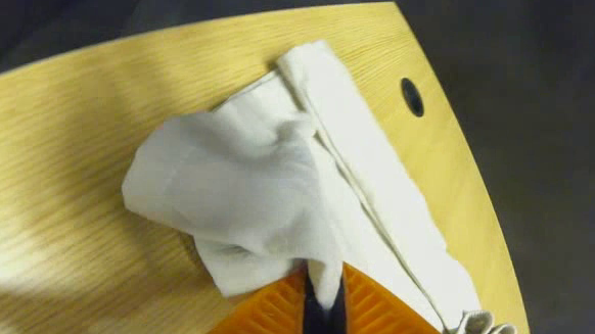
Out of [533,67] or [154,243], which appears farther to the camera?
[533,67]

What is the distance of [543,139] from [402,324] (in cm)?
50.0

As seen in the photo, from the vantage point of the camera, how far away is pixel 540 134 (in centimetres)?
42.0

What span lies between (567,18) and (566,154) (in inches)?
9.72

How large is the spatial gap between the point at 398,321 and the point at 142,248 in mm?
112

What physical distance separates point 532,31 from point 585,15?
0.09m

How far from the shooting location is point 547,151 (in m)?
0.42

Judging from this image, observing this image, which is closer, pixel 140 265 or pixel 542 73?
pixel 140 265

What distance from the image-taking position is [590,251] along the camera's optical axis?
0.43 metres

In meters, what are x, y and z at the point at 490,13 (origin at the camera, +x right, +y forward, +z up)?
(0.282, 0.368, 0.249)

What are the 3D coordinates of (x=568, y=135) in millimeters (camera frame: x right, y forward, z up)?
(423, 382, 41)

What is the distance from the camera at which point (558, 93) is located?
364mm

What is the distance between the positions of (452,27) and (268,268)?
47.5 cm

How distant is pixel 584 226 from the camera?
0.42 metres

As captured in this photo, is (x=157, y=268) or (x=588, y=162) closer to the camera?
(x=157, y=268)

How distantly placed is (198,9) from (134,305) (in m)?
0.51

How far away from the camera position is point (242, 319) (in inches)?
3.78

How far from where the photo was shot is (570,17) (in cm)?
28.8

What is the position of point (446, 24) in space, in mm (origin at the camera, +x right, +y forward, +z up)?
(226, 416, 244)

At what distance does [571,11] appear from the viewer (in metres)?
0.28

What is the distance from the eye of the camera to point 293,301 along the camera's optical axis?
108 mm
